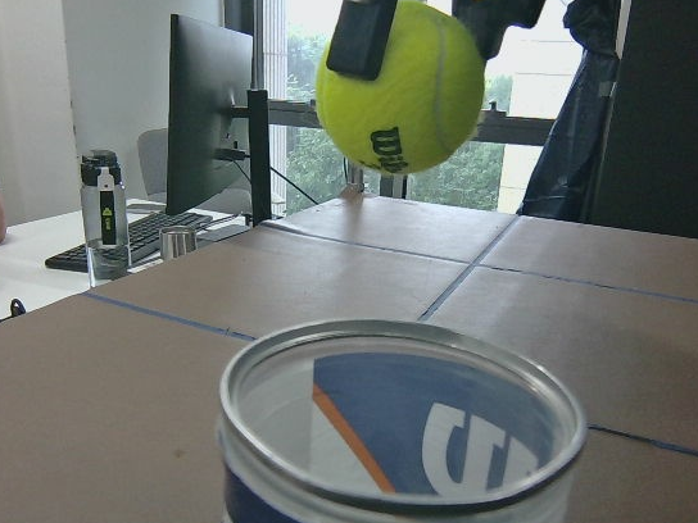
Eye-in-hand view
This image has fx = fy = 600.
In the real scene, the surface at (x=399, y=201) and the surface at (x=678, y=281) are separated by 63.0 centimeters, point to point.
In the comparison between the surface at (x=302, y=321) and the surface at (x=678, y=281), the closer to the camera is the surface at (x=302, y=321).
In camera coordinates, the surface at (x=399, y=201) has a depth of 136.6 centimeters.
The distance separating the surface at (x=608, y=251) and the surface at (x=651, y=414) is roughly 56.3 centimeters.
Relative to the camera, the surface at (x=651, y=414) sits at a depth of 52.3 centimeters.
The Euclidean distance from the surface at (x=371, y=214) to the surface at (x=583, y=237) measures 41.2 centimeters.
